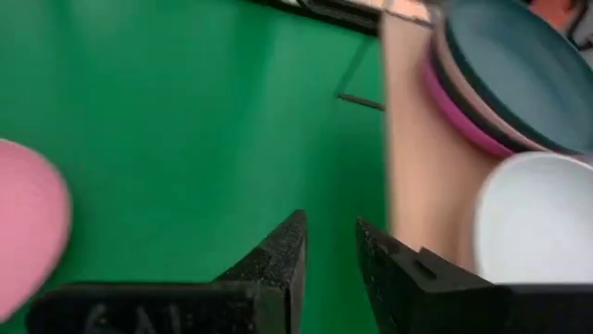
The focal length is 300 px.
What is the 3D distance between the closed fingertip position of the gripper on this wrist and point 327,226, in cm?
25.7

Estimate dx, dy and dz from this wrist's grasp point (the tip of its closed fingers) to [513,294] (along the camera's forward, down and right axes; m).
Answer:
(-0.074, -0.003, 0.015)

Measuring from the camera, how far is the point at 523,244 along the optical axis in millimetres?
234

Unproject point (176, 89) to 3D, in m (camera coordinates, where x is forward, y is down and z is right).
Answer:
(0.392, -0.103, -0.160)

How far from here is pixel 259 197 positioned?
35.4 centimetres

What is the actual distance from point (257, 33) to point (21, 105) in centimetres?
32.2

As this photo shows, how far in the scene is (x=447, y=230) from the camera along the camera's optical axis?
22.2cm

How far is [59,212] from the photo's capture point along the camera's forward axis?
0.273 metres

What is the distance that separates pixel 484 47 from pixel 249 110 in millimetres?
274

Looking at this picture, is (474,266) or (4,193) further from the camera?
(4,193)

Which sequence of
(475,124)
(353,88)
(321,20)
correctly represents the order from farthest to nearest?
(321,20) → (353,88) → (475,124)

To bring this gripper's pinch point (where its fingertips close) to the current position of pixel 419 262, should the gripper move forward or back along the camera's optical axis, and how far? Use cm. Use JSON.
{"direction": "back", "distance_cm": 4.2}

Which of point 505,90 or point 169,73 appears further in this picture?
point 169,73

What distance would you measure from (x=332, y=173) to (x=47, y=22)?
1.378 feet

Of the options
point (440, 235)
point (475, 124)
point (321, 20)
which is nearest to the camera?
point (440, 235)

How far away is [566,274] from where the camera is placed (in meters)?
0.232

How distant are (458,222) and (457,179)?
40 mm

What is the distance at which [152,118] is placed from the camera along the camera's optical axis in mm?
364

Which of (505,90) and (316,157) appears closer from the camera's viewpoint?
(505,90)

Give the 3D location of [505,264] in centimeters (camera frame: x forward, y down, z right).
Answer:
(22.0, 7.1, 15.3)

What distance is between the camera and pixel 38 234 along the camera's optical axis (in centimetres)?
26.6

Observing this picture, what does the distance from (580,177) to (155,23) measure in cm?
53.5

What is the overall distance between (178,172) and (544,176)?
1.169 feet

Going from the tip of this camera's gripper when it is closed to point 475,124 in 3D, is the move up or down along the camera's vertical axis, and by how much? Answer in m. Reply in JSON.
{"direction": "up", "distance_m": 0.055}

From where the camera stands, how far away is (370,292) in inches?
3.52

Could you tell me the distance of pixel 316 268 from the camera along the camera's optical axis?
0.333 meters

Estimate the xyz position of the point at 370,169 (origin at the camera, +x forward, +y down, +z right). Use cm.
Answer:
(41.8, 0.1, 10.0)
